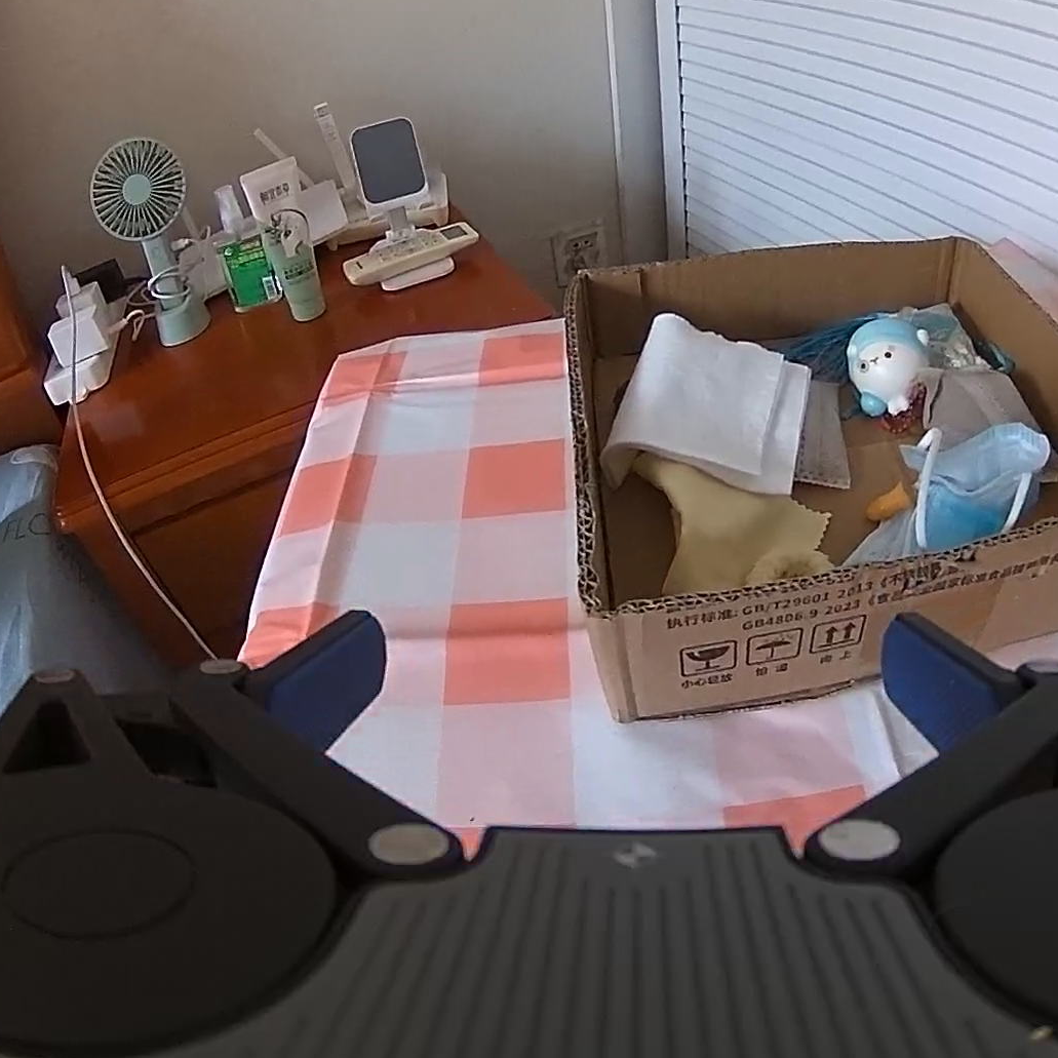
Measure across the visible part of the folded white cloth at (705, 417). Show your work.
True span ≈ 8.7 cm
Edge pixels: (626, 391), (799, 449)
Span in pixels = √((799 − 626)² + (449 − 391)²) = 182 px
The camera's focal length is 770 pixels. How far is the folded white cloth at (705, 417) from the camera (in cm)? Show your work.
Depth = focal length × true span ÷ span in pixels = 770 × 8.7 ÷ 182 = 36.8 cm
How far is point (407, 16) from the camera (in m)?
0.802
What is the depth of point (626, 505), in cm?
36.7
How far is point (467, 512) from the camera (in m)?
0.394
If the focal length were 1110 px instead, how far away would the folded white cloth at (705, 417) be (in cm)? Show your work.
Depth = focal length × true span ÷ span in pixels = 1110 × 8.7 ÷ 182 = 53.1 cm
